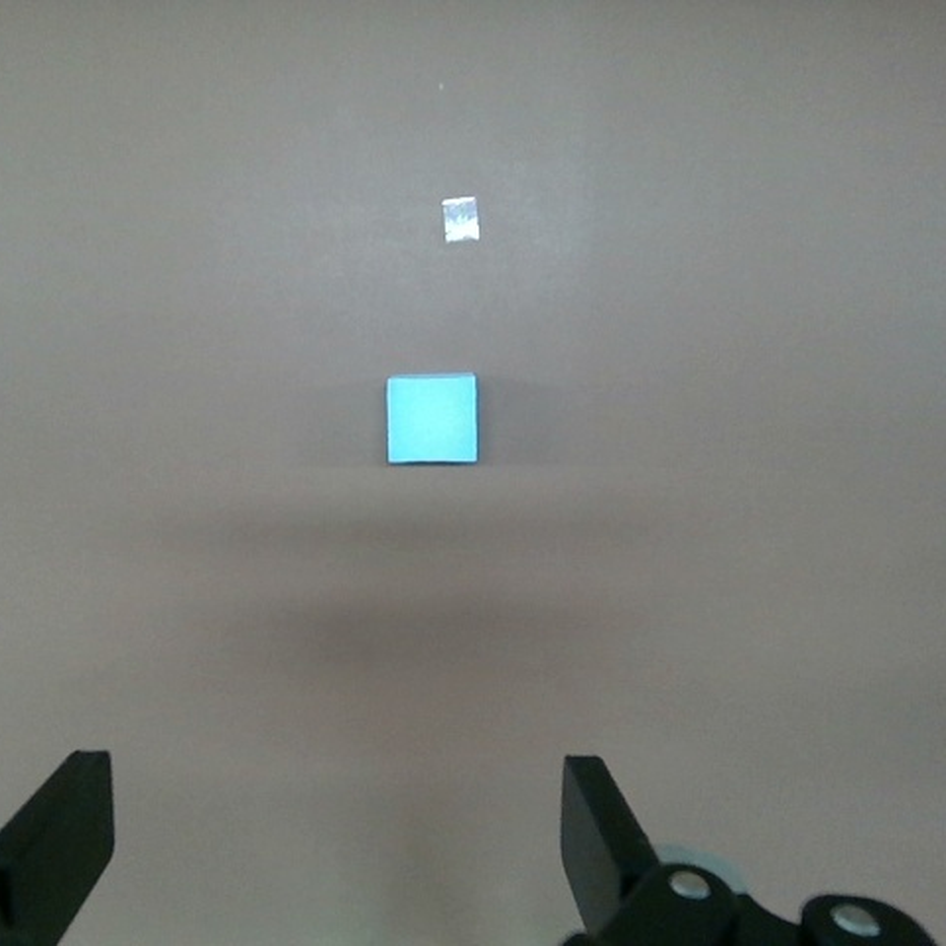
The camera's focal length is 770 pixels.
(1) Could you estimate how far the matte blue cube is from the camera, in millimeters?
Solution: 537
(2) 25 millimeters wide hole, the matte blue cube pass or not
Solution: no
